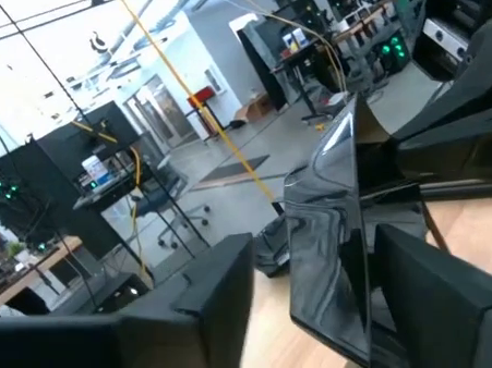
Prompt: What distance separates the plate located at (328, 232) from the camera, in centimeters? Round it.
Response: Looks like 11cm.

